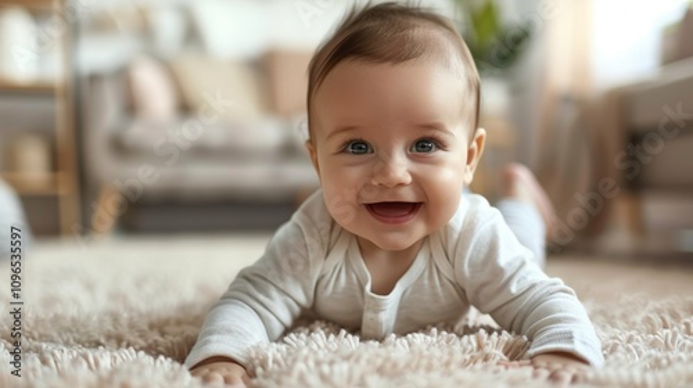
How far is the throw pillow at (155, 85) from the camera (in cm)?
240.2
